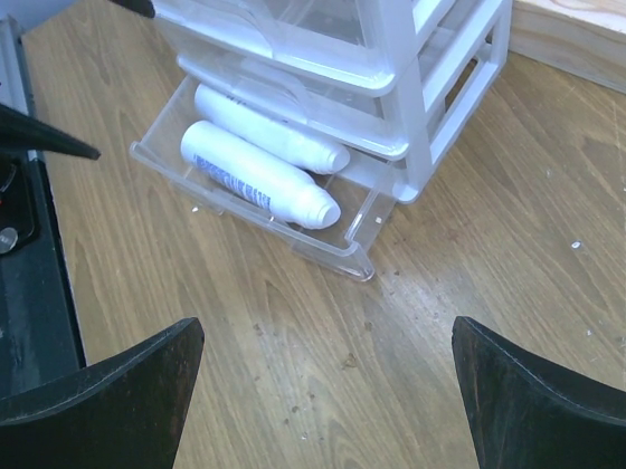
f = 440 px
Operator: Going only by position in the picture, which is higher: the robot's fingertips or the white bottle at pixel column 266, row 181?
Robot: the white bottle at pixel column 266, row 181
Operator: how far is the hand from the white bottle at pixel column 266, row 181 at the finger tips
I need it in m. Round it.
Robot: 0.22 m
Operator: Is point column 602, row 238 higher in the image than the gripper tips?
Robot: yes
